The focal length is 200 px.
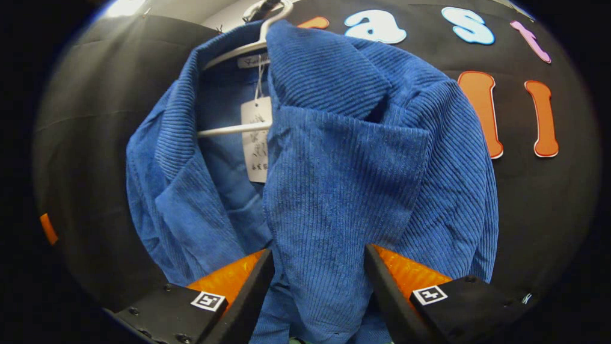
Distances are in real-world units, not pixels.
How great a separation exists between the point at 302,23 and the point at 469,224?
0.98 meters

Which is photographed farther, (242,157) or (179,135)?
(242,157)

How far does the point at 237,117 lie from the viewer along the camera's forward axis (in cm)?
18.7

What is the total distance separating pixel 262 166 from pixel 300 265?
0.340 ft

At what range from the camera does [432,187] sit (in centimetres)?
13.0

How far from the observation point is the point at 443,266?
0.375 feet

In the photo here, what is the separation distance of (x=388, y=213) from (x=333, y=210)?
0.04 m

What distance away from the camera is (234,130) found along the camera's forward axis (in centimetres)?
16.9

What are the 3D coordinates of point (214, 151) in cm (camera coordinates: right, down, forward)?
(-9.7, -2.4, 18.7)

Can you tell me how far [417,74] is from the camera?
0.12 metres

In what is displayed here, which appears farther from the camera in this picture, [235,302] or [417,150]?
[417,150]

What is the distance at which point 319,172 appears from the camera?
11.8 centimetres

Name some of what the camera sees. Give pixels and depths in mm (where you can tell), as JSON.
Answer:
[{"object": "blue corduroy shirt", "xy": [341, 144], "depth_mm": 119}, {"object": "smooth white plastic hanger", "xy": [239, 127]}]

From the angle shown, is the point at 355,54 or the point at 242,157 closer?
the point at 355,54

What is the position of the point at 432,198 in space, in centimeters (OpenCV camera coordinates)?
(10.2, 2.5, 13.0)

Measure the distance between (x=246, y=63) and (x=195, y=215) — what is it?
0.629 ft

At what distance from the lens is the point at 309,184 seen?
11.8 cm

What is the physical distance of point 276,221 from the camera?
124mm
